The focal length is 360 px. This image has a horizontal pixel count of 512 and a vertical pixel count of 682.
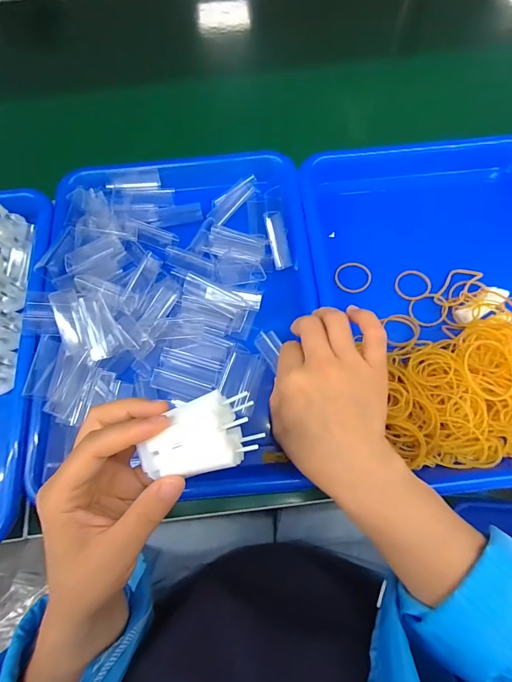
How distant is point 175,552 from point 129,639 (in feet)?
0.524

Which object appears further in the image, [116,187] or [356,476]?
[116,187]

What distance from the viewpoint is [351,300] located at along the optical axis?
33.5 cm

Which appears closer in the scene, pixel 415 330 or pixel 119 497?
pixel 119 497

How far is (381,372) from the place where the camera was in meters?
0.247

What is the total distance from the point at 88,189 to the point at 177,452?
0.941ft

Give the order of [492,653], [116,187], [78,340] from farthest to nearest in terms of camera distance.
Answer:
1. [116,187]
2. [78,340]
3. [492,653]

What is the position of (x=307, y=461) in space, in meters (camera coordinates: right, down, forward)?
(0.034, 0.081, 0.241)

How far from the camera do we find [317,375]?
0.239m

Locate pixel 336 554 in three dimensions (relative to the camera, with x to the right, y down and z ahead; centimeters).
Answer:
(9.0, 23.8, 40.1)

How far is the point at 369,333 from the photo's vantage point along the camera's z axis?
25.0 centimetres

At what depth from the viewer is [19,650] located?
256 mm

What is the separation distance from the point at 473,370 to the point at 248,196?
26.7 centimetres

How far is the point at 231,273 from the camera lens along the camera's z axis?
35.3 centimetres

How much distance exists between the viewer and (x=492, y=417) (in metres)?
0.280

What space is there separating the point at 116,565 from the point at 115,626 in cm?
9.3

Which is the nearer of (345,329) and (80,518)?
(80,518)

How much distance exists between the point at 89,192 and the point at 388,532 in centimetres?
38.8

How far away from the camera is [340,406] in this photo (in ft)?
0.763

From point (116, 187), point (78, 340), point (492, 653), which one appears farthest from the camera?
point (116, 187)

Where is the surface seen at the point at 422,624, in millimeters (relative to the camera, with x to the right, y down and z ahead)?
(102, 175, 222)

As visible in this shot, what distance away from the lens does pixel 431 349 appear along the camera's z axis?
0.982ft

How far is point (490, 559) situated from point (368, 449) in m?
0.093
